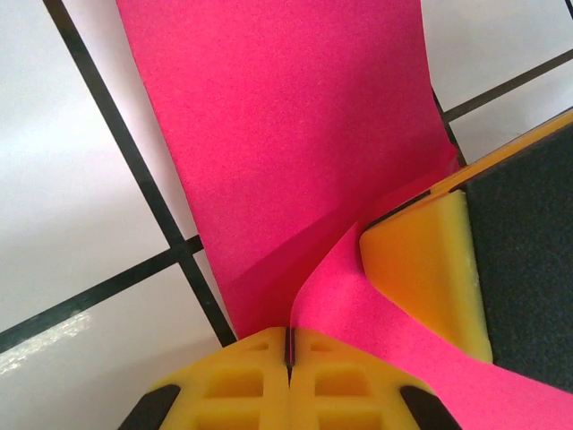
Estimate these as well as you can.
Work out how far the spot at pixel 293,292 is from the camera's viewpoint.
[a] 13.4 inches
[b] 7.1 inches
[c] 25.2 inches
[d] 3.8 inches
[d]
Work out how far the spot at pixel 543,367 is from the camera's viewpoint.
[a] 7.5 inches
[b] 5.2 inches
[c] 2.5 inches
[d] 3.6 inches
[c]
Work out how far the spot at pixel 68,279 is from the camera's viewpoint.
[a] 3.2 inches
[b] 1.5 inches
[a]
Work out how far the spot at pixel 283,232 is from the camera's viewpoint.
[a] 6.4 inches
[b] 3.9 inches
[b]
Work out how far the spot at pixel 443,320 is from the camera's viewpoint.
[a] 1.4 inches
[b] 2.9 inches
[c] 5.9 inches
[b]
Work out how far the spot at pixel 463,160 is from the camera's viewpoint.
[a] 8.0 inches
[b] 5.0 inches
[b]
